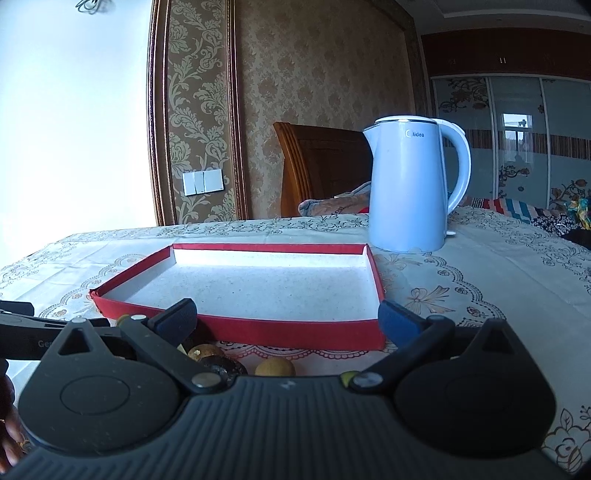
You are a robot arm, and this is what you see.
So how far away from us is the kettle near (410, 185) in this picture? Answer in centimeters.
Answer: 42.1
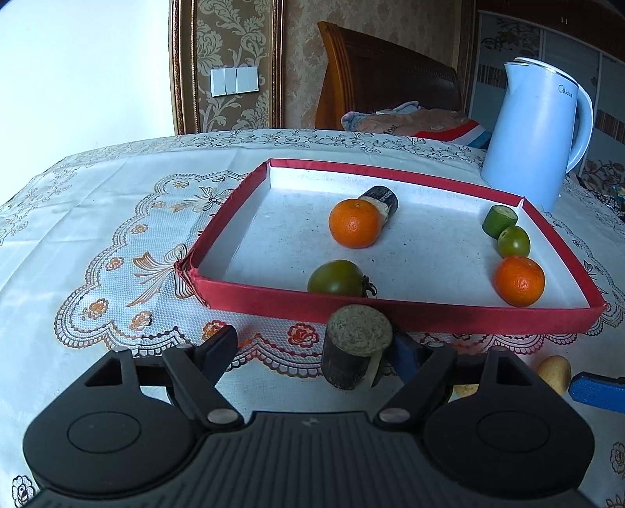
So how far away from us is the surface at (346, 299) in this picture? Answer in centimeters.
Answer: 15.1
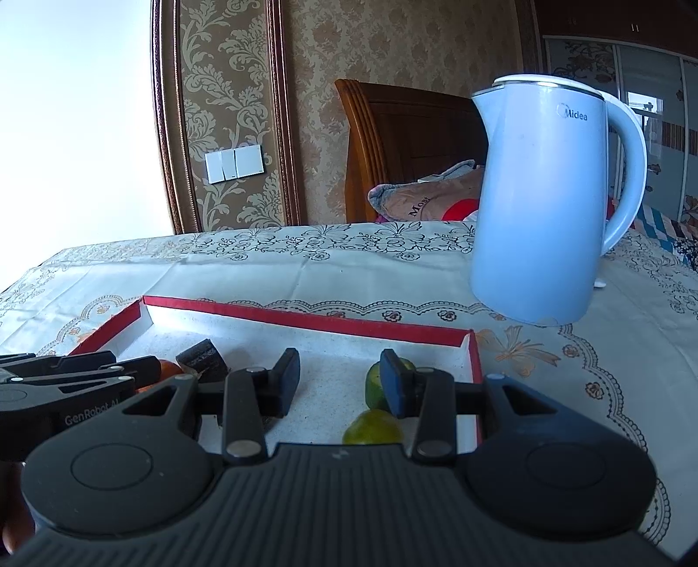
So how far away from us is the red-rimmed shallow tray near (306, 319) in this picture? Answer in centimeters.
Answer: 25.7
